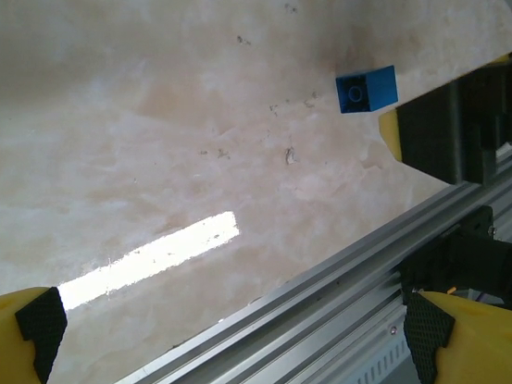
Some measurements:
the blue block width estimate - 1.3 in
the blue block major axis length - 1.9 in
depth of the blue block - 11.5 in
